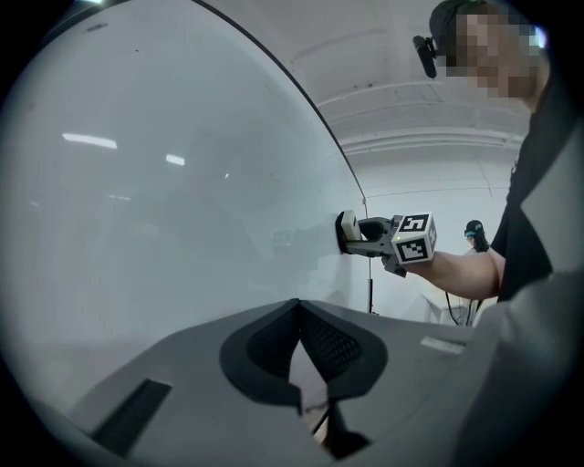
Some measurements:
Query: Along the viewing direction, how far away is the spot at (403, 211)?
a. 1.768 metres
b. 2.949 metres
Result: a
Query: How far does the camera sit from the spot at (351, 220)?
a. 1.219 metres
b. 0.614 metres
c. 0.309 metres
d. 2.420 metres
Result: c
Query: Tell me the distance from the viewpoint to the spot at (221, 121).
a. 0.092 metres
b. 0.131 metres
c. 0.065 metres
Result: a
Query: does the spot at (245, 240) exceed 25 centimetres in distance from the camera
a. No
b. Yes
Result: a
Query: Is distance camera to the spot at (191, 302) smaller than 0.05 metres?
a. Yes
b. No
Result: b
